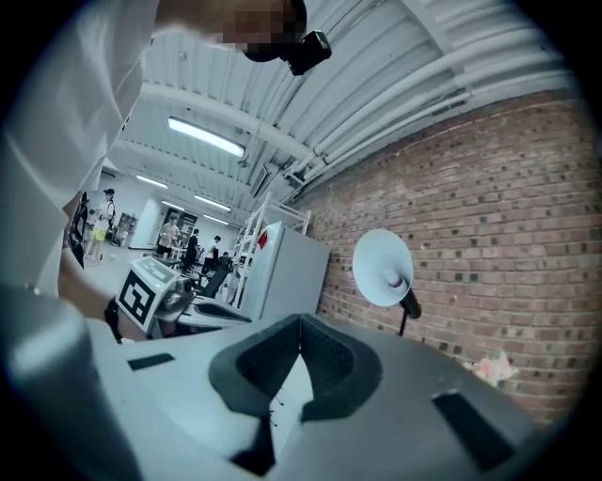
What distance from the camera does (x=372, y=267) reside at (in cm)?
30.8

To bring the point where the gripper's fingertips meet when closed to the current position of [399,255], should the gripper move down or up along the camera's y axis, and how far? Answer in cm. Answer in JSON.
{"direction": "up", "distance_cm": 2.3}

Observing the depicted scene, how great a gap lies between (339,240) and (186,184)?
16.946ft

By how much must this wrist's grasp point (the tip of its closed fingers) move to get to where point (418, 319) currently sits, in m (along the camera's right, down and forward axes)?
(0.637, 0.379, 0.469)

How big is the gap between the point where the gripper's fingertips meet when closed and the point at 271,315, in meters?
1.022

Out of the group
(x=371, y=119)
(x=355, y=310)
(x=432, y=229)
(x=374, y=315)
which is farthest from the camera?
(x=371, y=119)

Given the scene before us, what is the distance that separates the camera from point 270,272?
992mm

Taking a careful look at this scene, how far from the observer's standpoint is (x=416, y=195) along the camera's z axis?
0.806 meters

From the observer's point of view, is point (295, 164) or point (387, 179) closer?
point (387, 179)

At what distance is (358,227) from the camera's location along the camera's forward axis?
3.895 feet

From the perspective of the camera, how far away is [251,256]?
4.746 feet

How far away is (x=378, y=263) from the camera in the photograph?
29.9 centimetres

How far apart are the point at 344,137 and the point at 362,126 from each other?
0.230m

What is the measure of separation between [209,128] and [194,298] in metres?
2.801

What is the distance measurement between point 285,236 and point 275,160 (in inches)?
75.30

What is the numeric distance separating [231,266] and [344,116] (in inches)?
94.68

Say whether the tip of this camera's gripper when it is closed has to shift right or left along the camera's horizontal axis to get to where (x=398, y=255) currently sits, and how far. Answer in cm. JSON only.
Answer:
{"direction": "right", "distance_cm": 20.0}

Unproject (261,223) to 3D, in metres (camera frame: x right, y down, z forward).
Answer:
(-0.439, -0.188, 1.548)

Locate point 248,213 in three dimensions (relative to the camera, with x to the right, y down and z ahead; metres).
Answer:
(-1.841, -0.922, 4.774)

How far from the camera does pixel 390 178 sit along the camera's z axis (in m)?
1.034

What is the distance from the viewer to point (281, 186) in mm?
2494

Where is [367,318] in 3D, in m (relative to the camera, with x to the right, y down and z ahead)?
(0.446, 0.535, 0.837)

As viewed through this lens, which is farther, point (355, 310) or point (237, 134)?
point (237, 134)

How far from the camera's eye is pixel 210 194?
13.909 ft

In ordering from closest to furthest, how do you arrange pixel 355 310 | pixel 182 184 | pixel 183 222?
1. pixel 355 310
2. pixel 182 184
3. pixel 183 222

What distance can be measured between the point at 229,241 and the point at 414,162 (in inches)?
217.54
